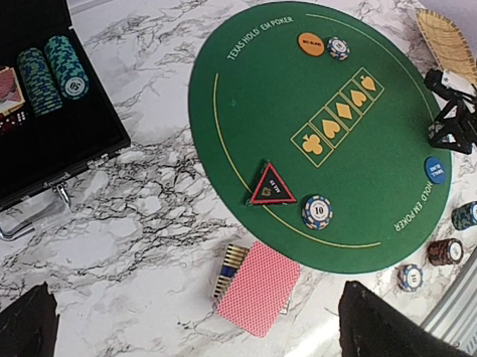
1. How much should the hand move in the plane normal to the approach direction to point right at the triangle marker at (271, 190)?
9.6 cm right, then 15.4 cm down
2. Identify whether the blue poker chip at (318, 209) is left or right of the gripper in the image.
right
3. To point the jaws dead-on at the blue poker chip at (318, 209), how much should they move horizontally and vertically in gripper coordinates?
16.0 cm right, then 17.7 cm down
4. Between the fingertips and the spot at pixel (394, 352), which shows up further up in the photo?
the fingertips
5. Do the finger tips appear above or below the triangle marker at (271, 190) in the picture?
below
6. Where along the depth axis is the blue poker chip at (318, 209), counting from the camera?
41.2 cm
